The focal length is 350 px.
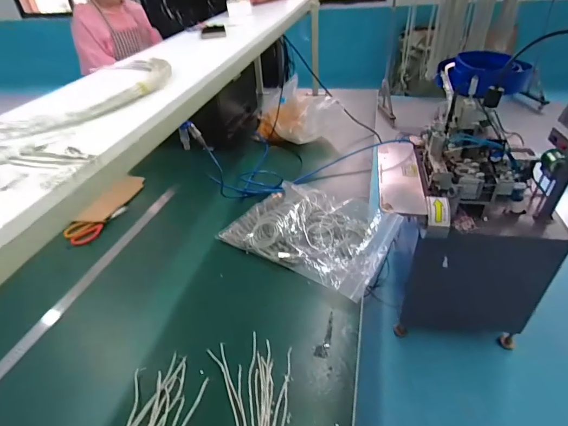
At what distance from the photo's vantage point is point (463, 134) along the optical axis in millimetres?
1236

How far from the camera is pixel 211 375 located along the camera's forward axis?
712 mm

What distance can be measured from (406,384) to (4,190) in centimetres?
137.3

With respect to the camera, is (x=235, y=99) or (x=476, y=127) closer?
(x=476, y=127)

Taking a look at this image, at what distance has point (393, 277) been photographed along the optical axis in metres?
1.843

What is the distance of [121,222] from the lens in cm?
118.3

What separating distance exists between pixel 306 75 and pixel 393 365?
5.072ft

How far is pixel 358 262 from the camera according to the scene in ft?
3.036

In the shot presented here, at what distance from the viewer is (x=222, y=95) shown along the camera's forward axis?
1.518m

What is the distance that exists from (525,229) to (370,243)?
659mm

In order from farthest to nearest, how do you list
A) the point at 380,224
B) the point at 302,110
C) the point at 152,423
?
the point at 302,110
the point at 380,224
the point at 152,423

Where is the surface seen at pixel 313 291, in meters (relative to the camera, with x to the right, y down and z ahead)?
(0.073, 0.194, 0.858)

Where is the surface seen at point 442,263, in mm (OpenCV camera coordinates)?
(590, 189, 1291)

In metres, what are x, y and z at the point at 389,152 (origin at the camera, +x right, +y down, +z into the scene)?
(0.438, -0.251, 1.441)

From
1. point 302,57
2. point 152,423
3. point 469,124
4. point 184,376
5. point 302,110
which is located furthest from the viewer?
point 302,57

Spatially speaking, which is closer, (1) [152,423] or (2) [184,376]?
(1) [152,423]

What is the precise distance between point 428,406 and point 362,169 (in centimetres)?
89.7

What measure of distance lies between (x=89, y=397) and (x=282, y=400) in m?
0.508

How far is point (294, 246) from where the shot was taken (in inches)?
37.69

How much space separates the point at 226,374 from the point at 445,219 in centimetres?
79.0

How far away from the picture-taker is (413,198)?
117.1 cm

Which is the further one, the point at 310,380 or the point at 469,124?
the point at 469,124

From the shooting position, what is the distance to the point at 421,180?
1.269m
